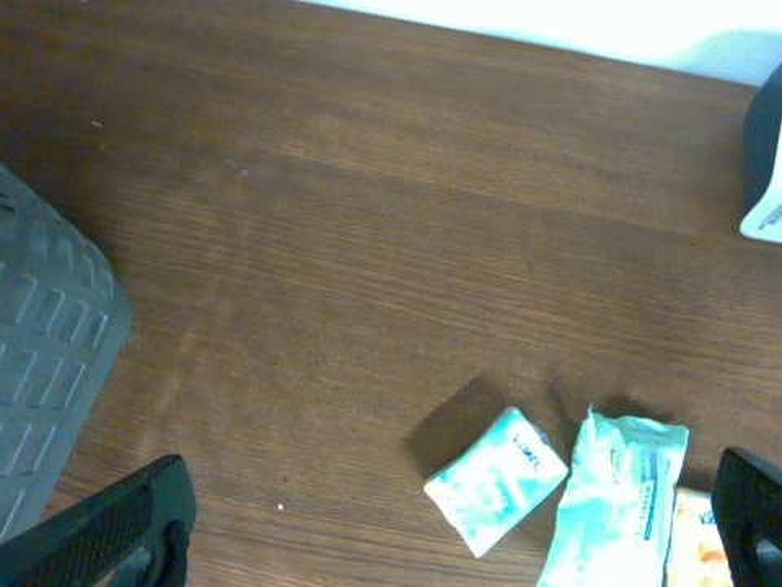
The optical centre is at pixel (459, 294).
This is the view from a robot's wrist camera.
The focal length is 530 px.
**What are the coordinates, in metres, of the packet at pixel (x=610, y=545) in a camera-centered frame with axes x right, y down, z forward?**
(0.087, 0.144, 0.301)

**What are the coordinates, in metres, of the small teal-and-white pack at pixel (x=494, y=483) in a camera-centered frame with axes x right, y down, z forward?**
(0.022, 0.113, 0.316)

